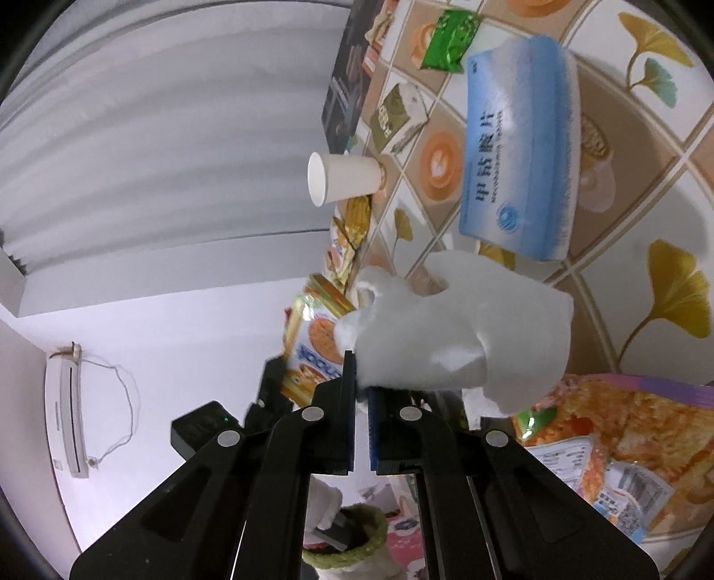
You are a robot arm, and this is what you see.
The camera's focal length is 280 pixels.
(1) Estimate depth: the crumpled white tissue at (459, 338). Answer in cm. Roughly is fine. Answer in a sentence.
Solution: I'd say 11 cm.
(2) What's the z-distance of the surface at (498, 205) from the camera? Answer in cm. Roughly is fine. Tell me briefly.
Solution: Around 15 cm.
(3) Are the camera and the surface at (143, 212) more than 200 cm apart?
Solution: Nope.
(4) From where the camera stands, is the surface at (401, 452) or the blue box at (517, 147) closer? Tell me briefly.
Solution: Looks like the surface at (401, 452).
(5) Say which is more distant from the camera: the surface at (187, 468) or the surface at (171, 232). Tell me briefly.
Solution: The surface at (171, 232), I'd say.
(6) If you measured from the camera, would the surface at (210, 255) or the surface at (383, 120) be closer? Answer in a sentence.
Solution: The surface at (383, 120) is nearer.
